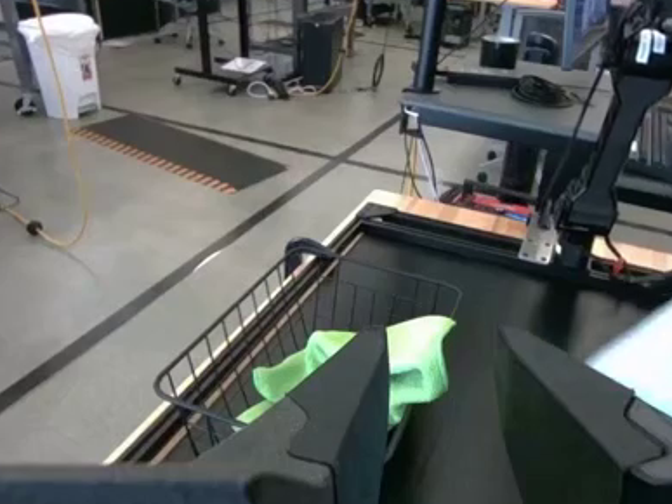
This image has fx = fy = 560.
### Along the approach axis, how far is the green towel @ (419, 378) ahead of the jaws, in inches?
12.5

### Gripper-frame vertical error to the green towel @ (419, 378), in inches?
8.3 down

